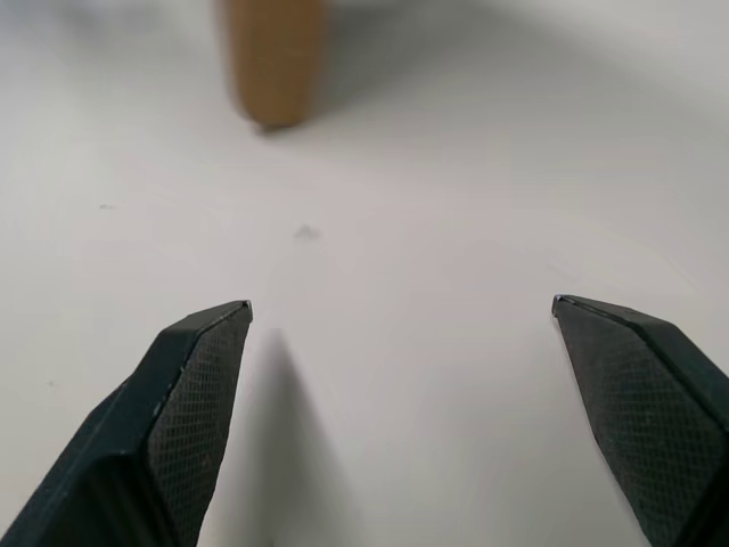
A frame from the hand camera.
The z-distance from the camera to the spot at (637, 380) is 7.2 centimeters.
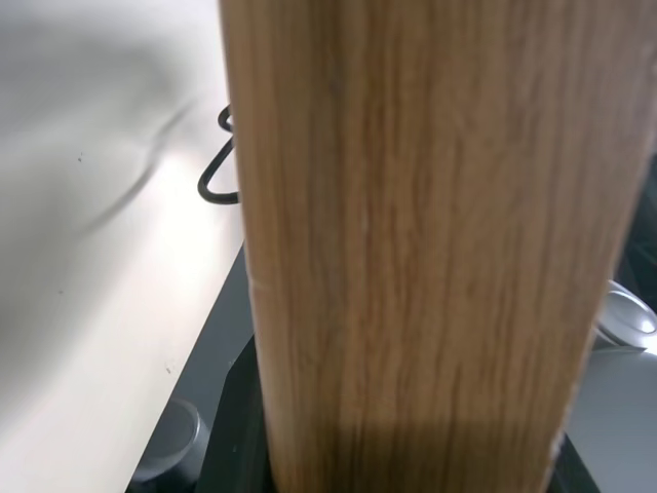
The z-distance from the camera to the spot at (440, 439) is 5.8 centimeters.
